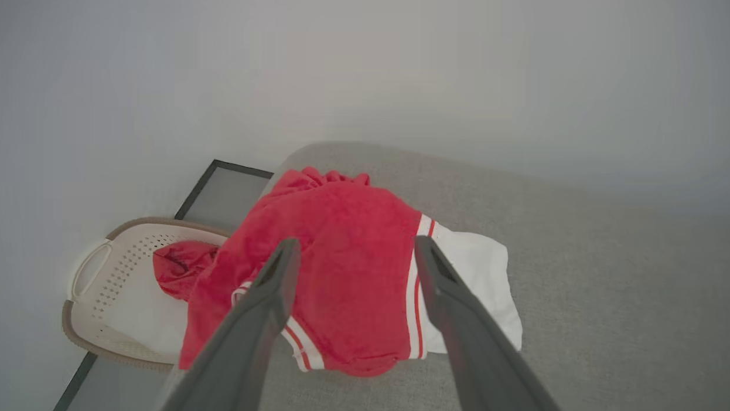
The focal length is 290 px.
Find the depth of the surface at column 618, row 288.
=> 11.6 in or so.
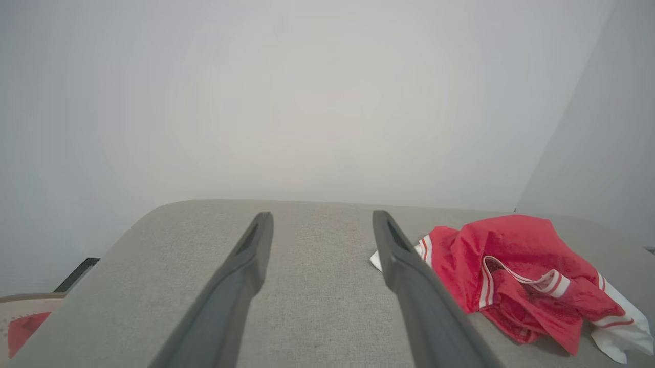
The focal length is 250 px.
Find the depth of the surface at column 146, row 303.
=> 11.5 in or so.
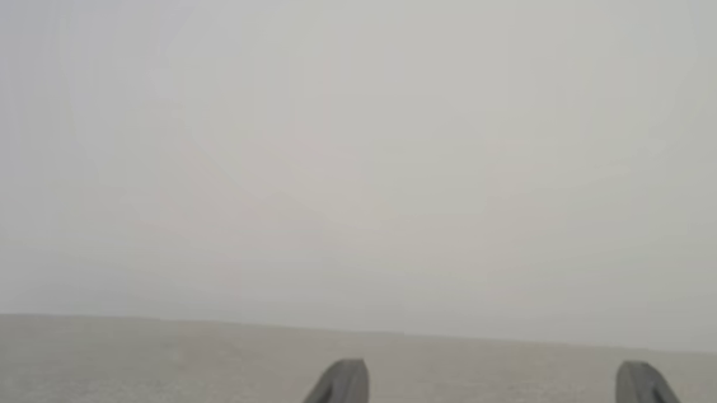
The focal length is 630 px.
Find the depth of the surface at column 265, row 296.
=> 28.7 in or so.
